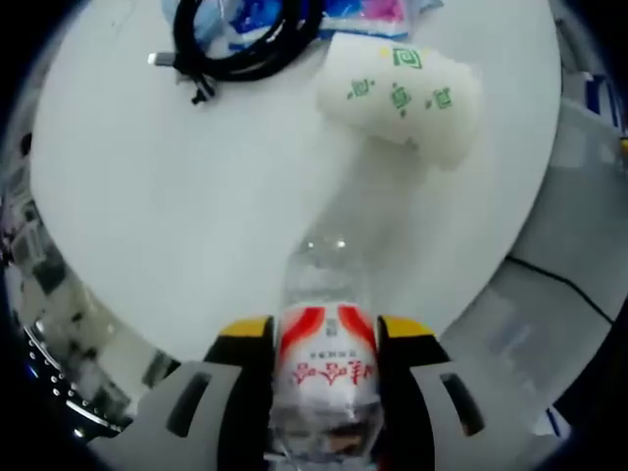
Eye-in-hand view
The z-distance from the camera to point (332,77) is 82 mm.
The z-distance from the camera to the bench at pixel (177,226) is 161 mm.
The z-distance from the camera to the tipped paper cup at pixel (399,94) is 79 mm.
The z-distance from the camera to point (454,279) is 192 mm.
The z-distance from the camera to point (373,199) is 157 mm.
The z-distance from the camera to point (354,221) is 164 mm.
